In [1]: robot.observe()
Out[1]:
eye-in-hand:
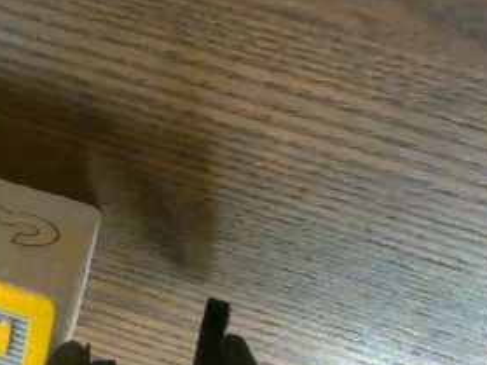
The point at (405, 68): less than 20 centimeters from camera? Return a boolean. True
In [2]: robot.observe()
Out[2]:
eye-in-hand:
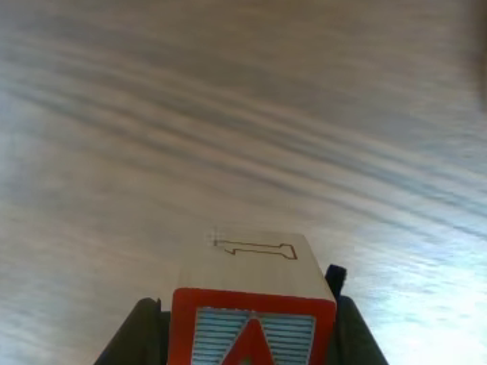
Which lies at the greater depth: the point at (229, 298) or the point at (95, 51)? point at (95, 51)
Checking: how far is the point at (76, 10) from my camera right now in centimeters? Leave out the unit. 17.8
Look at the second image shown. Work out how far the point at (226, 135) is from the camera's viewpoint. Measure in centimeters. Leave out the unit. 19.5
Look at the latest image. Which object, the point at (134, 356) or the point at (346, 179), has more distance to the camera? point at (346, 179)
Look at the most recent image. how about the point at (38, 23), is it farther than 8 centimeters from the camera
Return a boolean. True
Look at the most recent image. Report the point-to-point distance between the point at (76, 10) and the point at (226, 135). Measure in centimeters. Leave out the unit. 8.3
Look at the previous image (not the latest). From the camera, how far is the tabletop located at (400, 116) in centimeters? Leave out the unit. 9.8
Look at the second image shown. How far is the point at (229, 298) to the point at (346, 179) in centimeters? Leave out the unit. 13.1
